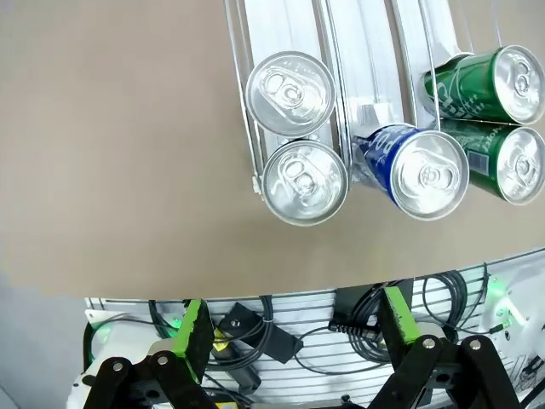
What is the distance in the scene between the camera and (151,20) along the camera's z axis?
26.9 centimetres

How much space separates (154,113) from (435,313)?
0.57m

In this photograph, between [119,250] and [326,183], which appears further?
[119,250]

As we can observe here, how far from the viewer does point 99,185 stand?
1.072ft

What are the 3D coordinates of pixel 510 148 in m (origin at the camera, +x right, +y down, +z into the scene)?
(0.149, -0.037, 0.150)

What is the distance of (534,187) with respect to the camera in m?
0.15

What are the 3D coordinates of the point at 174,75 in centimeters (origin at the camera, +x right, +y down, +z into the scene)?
(-10.1, -13.6, 28.6)

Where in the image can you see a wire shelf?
(339, 85)

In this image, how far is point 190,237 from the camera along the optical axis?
0.34m

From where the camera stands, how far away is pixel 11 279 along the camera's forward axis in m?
0.39

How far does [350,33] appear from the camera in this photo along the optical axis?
0.26m

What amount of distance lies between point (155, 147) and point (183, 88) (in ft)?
0.23

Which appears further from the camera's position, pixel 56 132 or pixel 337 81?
pixel 56 132

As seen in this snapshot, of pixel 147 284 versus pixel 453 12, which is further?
pixel 147 284

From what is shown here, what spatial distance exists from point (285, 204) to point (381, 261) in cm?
19.3

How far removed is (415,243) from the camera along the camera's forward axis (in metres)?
0.32

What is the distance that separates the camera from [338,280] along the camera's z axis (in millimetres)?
340

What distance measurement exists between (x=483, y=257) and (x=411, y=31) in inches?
10.95
